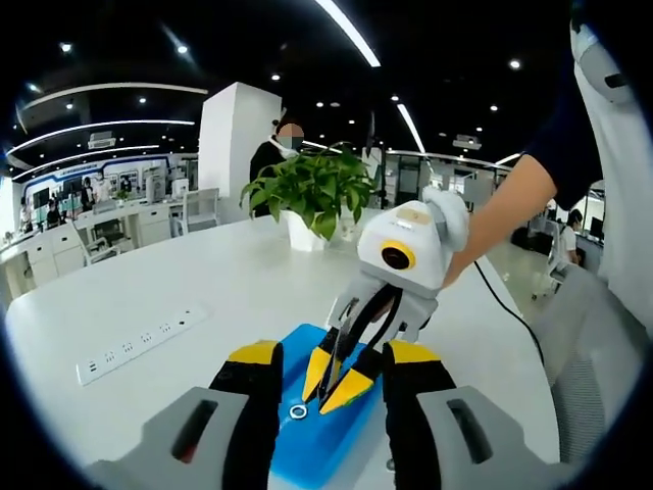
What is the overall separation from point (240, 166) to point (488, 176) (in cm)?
586.2

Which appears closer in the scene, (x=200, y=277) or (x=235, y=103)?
(x=200, y=277)

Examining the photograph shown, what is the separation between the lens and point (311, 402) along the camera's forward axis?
188 millimetres

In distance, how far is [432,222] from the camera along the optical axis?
14.0 cm

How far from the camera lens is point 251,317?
0.331 m

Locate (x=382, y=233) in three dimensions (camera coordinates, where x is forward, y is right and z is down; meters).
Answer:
(0.148, 0.036, -0.009)

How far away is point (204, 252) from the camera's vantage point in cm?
61.0

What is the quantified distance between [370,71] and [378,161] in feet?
6.456

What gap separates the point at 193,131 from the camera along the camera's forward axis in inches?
160.04

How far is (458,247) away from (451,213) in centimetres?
2.7

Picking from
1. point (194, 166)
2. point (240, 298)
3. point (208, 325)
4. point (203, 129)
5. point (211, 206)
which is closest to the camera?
point (208, 325)

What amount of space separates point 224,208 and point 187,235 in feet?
7.173

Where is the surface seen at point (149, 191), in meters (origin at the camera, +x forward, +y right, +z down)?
(2.138, -2.525, -0.755)

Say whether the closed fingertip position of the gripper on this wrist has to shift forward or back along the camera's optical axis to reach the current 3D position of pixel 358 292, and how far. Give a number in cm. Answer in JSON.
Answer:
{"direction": "forward", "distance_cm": 7.2}

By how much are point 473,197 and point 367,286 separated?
6036mm

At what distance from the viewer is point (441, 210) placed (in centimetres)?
14.7

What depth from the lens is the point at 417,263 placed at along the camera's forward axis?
0.143 m

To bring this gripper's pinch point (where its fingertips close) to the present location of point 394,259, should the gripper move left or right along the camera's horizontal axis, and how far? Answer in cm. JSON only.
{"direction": "right", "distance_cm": 4.2}

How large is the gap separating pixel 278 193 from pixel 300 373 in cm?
45.6

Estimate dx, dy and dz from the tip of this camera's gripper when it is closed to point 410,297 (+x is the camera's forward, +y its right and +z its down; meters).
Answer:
(0.055, 0.064, -0.015)

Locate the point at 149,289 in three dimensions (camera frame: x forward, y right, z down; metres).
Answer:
(0.355, -0.414, 0.100)

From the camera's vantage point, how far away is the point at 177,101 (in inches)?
100.58

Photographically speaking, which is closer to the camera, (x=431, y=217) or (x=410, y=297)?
(x=431, y=217)

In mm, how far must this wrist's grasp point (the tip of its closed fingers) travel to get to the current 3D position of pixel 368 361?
51

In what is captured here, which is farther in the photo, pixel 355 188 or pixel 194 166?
pixel 194 166

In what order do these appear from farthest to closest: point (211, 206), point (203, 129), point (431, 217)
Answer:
point (203, 129), point (211, 206), point (431, 217)

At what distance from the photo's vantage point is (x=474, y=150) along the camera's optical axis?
4.459 meters
